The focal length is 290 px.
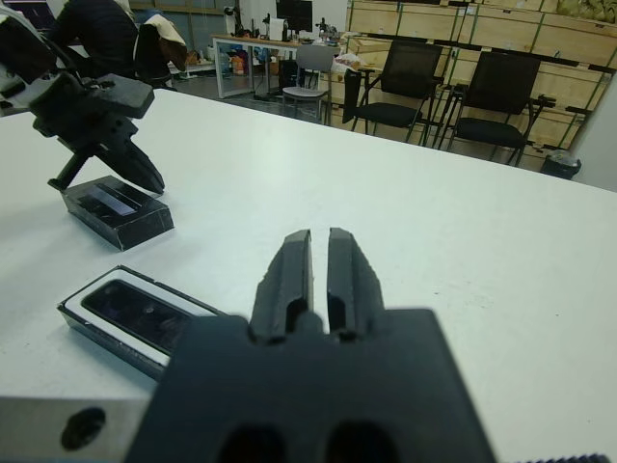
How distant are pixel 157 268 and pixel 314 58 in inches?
121.83

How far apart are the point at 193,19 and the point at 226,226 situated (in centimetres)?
546.4

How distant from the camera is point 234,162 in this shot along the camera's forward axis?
1.460ft

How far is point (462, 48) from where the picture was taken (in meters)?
2.311

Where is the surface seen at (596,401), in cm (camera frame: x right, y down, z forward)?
(18.5, 10.3, 18.3)

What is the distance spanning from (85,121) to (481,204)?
46.3 cm

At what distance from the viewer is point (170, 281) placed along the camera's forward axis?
0.241m

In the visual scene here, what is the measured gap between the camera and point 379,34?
2.799 meters

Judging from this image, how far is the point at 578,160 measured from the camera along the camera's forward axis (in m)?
2.132

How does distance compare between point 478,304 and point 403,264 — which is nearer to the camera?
point 478,304

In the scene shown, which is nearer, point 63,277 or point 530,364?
point 530,364

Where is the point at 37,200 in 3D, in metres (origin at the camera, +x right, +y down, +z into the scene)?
(-0.328, -0.055, 0.326)

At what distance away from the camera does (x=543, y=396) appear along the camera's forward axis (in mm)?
185

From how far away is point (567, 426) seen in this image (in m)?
0.170

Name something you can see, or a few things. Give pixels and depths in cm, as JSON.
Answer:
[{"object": "seated person", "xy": [95, 30], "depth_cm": 169.2}, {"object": "box", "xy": [72, 313], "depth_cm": 18.3}]

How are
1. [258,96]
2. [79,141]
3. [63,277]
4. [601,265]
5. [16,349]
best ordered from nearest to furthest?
[16,349] → [63,277] → [79,141] → [601,265] → [258,96]

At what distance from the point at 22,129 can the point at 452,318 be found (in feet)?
2.490

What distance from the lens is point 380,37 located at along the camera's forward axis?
280.5 cm
